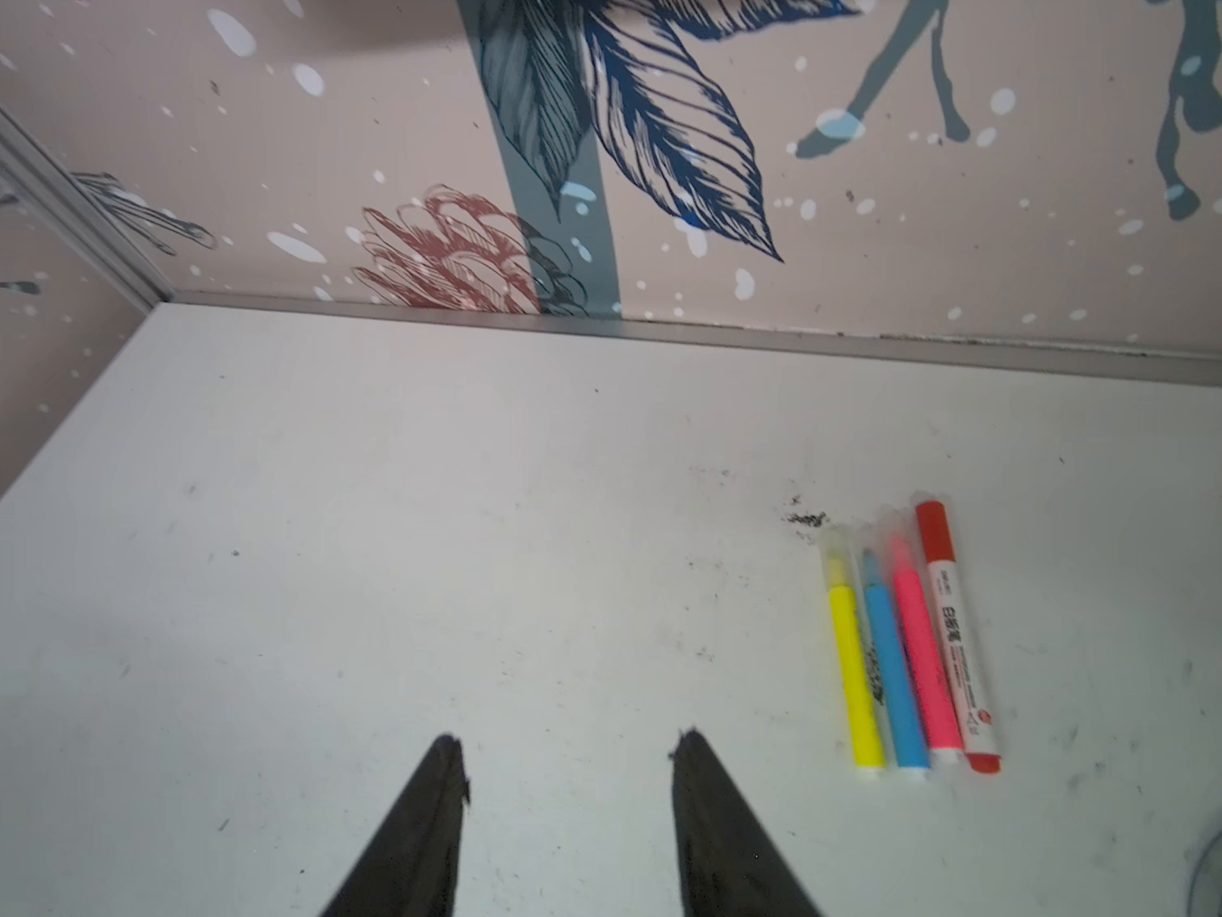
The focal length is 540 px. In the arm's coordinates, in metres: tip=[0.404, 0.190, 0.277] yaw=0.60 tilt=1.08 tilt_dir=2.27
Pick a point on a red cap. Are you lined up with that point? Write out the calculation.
Red cap: pixel (933, 514)
Going straight down, the gripper lands at: (647, 818)
Offset right in the picture ≈ 0.197 m
Offset up in the picture ≈ 0.150 m
Picture right, in the arm's axes = (cos(yaw), sin(yaw)) = (cos(0.60), sin(0.60)) = (0.825, 0.565)
Picture up, in the arm's axes = (-sin(yaw), cos(yaw)) = (-0.565, 0.825)
Move = offset right × picture right + offset up × picture up = 0.197 × (0.825, 0.565) + 0.150 × (-0.565, 0.825) = (0.078, 0.235) m
New position = tip + move = (0.404, 0.190) + (0.078, 0.235) = (0.482, 0.425) m
Length of the move = √(0.078² + 0.235²) = 0.248 m
Lined up (within 0.02 m)? 0.248 ≥ 0.02, so no
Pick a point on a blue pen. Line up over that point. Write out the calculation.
Blue pen: pixel (911, 750)
Going straight down, the gripper lands at: (647, 818)
Offset right in the picture ≈ 0.144 m
Offset up in the picture ≈ 0.026 m
Picture right, in the arm's axes = (cos(yaw), sin(yaw)) = (cos(0.60), sin(0.60)) = (0.825, 0.565)
Picture up, in the arm's axes = (-sin(yaw), cos(yaw)) = (-0.565, 0.825)
Move = offset right × picture right + offset up × picture up = 0.144 × (0.825, 0.565) + 0.026 × (-0.565, 0.825) = (0.104, 0.103) m
New position = tip + move = (0.404, 0.190) + (0.104, 0.103) = (0.508, 0.293) m
Length of the move = √(0.104² + 0.103²) = 0.146 m
Already lined up (within 0.02 m)? 0.146 ≥ 0.02, so no
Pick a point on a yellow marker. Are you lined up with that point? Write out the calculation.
Yellow marker: pixel (836, 548)
Going straight down, the gripper lands at: (647, 818)
Offset right in the picture ≈ 0.138 m
Offset up in the picture ≈ 0.140 m
Picture right, in the arm's axes = (cos(yaw), sin(yaw)) = (cos(0.60), sin(0.60)) = (0.825, 0.565)
Picture up, in the arm's axes = (-sin(yaw), cos(yaw)) = (-0.565, 0.825)
Move = offset right × picture right + offset up × picture up = 0.138 × (0.825, 0.565) + 0.140 × (-0.565, 0.825) = (0.035, 0.193) m
New position = tip + move = (0.404, 0.190) + (0.035, 0.193) = (0.439, 0.383) m
Length of the move = √(0.035² + 0.193²) = 0.196 m
Lined up (within 0.02 m)? 0.196 ≥ 0.02, so no
